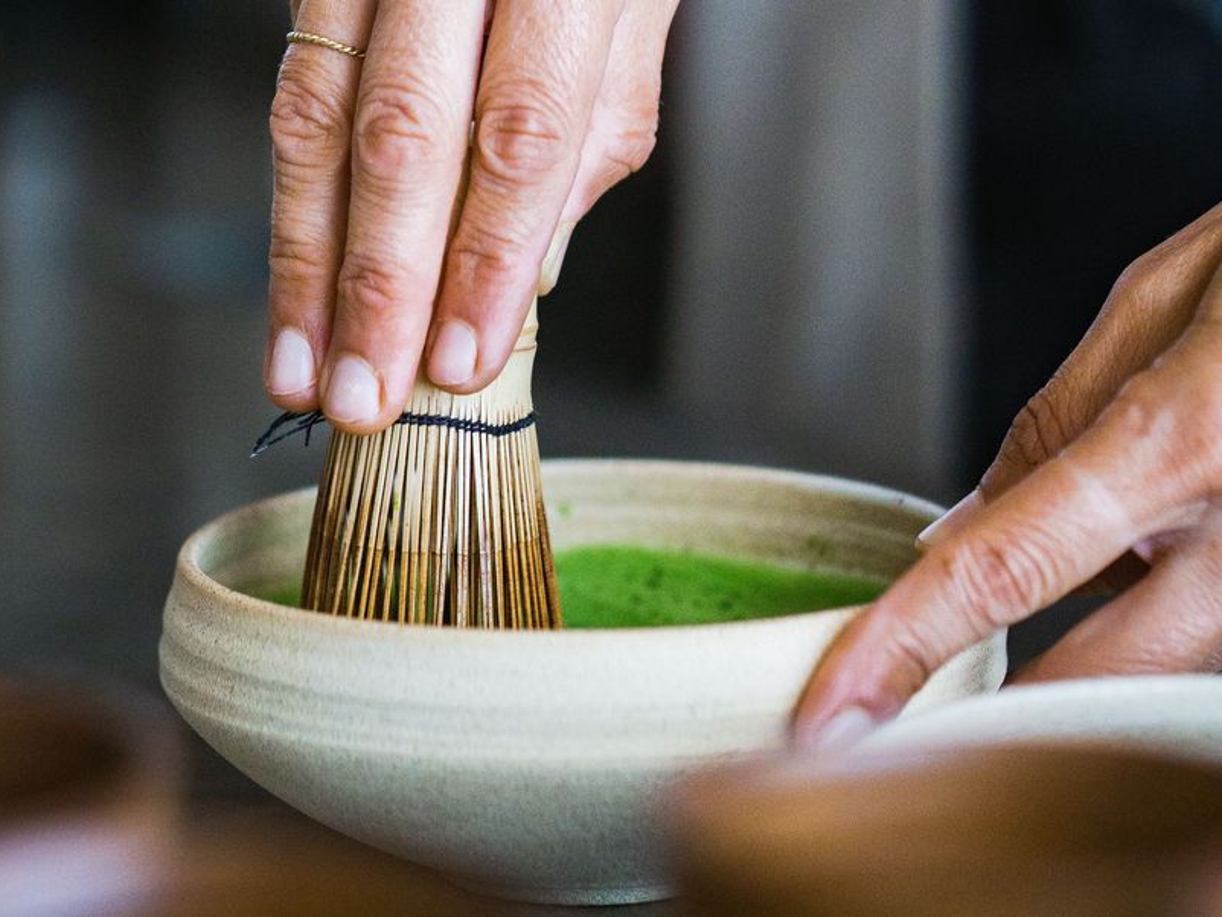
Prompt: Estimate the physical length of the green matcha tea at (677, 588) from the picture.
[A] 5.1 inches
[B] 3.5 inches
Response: [A]

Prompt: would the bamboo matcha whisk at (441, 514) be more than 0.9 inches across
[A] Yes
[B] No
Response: [A]

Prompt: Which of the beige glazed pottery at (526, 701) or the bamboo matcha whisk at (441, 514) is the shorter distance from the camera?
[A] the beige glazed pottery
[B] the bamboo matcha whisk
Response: [A]

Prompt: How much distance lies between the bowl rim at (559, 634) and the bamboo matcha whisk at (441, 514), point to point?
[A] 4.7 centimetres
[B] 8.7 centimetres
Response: [B]

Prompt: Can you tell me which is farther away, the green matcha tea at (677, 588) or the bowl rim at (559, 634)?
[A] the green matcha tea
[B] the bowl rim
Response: [A]

